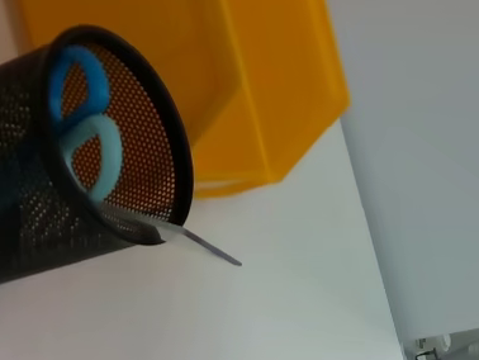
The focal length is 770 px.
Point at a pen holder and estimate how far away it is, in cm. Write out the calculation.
Pixel: (8, 212)
Endpoints: (14, 60), (65, 264)
Size in pixels = √((65 − 14)² + (264 − 60)²) = 210 px
Actual size ≈ 7.6 cm
Depth = focal length × actual size / size in pixels = 770 × 7.6 / 210 = 27.9 cm
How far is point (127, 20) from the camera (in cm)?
36.7
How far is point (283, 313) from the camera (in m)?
0.586
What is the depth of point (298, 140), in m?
0.476
